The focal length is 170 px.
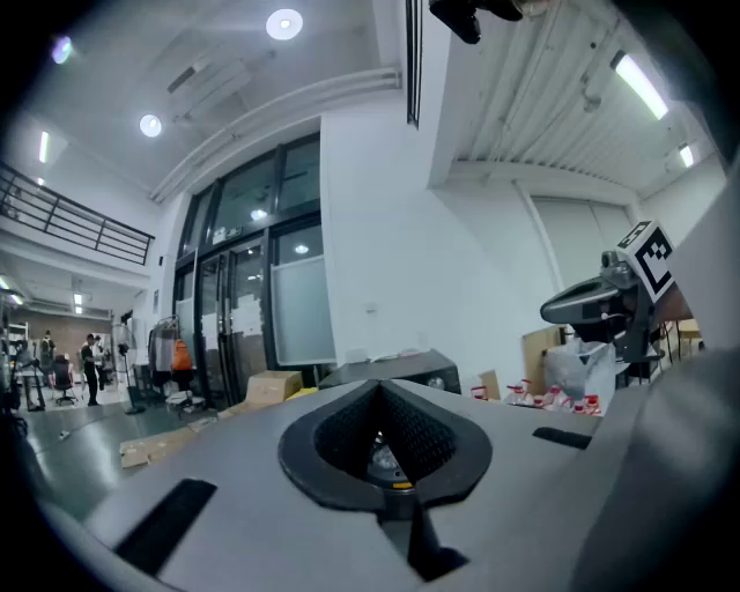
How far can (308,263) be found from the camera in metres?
2.08

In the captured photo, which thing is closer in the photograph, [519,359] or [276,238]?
[519,359]

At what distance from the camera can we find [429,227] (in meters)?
1.61

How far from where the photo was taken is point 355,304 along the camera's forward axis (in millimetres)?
1580

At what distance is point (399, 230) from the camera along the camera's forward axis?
5.358 ft

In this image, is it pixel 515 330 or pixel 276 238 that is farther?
pixel 276 238

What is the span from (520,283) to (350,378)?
5.912 ft

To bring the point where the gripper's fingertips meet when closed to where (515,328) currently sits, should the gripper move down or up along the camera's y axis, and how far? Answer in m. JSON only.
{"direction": "down", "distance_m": 0.277}

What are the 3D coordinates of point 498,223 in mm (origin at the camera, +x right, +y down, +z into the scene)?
(1320, -759, 1568)

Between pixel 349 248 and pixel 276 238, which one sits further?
pixel 276 238

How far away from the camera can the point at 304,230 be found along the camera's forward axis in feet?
7.28

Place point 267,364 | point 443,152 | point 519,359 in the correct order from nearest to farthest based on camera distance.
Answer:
point 443,152 → point 519,359 → point 267,364

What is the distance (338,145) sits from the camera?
74.22 inches

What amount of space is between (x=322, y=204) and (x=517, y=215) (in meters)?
2.20

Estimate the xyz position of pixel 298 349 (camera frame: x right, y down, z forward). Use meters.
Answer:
(-0.901, 0.653, 1.932)

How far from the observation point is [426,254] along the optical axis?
158.4cm

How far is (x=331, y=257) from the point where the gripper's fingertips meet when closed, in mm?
1657

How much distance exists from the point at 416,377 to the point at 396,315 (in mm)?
898

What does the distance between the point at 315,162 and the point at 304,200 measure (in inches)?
31.82

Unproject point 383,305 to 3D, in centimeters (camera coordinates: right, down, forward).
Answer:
(7.5, 9.9, 155.9)

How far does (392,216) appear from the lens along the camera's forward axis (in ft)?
5.44

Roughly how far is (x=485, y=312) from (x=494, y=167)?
168.4 centimetres

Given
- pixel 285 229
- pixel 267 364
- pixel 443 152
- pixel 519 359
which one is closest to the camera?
pixel 443 152

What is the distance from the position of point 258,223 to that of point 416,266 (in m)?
2.25

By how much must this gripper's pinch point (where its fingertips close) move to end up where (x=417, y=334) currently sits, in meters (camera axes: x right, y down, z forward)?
(0.272, 0.208, 1.000)

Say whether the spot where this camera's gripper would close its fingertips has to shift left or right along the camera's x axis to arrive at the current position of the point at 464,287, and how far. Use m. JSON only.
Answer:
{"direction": "right", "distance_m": 0.815}

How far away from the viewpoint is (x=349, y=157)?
5.978ft
